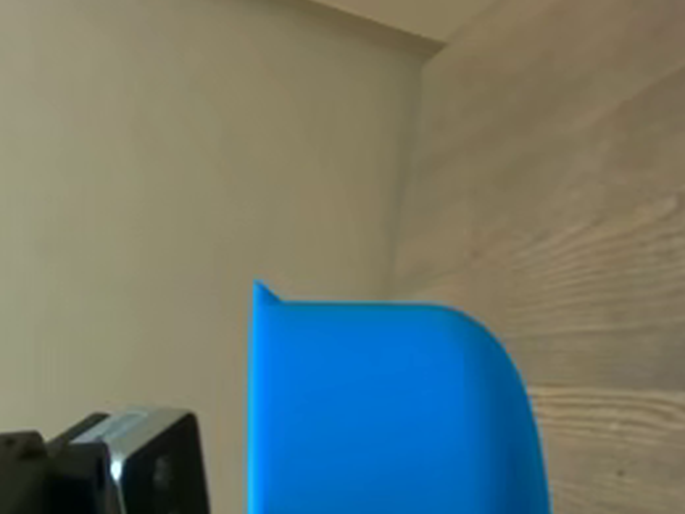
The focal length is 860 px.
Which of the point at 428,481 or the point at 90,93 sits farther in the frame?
the point at 90,93

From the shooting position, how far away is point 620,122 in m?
0.619

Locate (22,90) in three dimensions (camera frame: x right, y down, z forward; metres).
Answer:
(-0.304, -0.157, 0.801)

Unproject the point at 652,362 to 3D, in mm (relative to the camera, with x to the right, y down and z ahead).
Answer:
(187, 65, 527)

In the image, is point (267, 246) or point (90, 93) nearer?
point (90, 93)

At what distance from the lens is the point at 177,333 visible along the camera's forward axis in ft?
2.747

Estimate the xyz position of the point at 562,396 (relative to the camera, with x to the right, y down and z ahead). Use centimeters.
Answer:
(15.3, 9.8, 60.4)

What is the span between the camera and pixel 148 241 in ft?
2.738

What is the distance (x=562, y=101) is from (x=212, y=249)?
1.194 ft

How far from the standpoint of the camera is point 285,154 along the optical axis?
0.904 metres

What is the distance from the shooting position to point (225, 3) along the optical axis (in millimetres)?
887

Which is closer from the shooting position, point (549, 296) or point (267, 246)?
point (549, 296)

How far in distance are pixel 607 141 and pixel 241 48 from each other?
1.359ft

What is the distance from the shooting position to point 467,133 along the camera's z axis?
0.862m

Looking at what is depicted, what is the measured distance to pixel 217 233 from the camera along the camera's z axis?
0.865m

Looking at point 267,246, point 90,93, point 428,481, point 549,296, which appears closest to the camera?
point 428,481

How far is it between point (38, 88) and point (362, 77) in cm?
34.3

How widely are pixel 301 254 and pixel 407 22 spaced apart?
10.15 inches

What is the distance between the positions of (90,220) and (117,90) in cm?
13.0

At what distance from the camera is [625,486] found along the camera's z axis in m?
0.520

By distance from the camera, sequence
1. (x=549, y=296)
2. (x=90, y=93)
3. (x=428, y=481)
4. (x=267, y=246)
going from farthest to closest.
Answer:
(x=267, y=246) > (x=90, y=93) > (x=549, y=296) > (x=428, y=481)

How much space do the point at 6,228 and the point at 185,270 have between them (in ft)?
0.572

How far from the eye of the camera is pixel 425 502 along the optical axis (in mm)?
99
